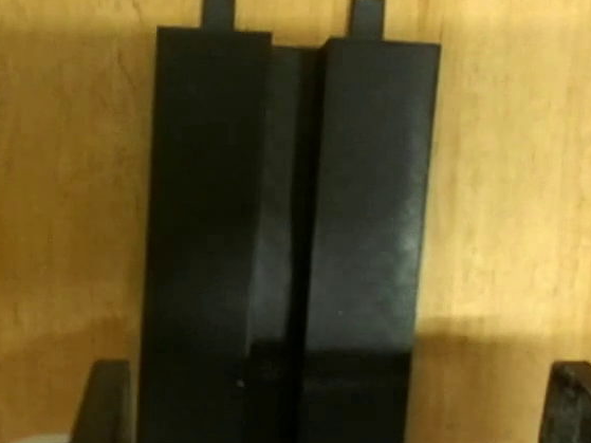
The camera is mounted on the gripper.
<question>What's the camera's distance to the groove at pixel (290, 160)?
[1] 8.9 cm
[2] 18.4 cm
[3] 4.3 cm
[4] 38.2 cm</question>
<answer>2</answer>
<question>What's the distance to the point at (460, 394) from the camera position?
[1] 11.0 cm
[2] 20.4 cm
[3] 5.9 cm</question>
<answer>2</answer>
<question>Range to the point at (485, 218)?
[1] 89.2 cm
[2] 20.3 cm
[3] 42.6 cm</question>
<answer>2</answer>
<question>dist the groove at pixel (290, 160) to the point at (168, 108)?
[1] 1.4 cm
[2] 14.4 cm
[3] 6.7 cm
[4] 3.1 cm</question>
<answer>4</answer>
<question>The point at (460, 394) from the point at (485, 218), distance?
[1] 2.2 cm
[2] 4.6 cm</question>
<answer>2</answer>
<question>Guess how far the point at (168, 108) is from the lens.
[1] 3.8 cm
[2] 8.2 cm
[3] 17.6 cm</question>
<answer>3</answer>
